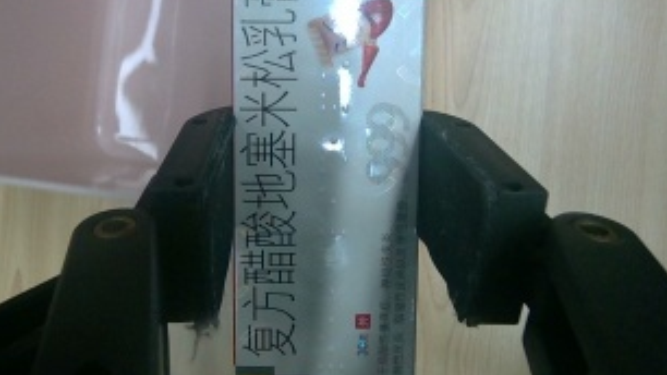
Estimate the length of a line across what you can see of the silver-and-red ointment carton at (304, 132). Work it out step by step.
True size ≈ 3.4 cm
Opposite edges: (233, 131), (418, 134)
Apparent size = √((418 − 233)² + (134 − 131)²) = 185 px
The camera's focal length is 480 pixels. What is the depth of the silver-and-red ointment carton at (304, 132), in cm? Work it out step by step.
Distance = focal length × true size ÷ apparent size = 480 × 3.4 ÷ 185 = 8.8 cm
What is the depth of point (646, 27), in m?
0.261
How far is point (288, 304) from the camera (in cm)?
8.8
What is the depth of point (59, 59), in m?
0.276
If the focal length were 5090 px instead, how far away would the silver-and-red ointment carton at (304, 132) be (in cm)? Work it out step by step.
Distance = focal length × true size ÷ apparent size = 5090 × 3.4 ÷ 185 = 93.5 cm
